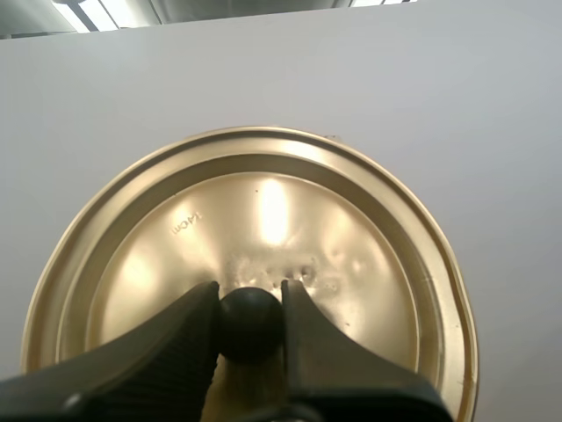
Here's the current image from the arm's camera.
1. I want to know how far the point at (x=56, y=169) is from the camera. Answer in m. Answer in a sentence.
It's about 0.396 m away.
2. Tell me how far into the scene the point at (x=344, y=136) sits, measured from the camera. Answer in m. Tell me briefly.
Close to 0.418 m.
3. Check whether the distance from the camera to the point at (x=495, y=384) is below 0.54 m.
Yes
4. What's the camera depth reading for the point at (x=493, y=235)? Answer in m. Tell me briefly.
About 0.417 m.
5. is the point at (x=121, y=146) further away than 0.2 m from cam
Yes
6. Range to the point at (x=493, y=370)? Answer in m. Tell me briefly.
Estimated at 0.415 m.
